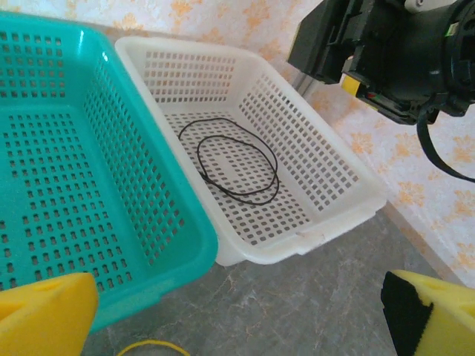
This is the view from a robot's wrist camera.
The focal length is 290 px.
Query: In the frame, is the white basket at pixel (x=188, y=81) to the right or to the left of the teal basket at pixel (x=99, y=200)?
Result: right
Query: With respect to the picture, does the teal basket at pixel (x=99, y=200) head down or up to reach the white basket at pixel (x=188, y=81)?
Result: up
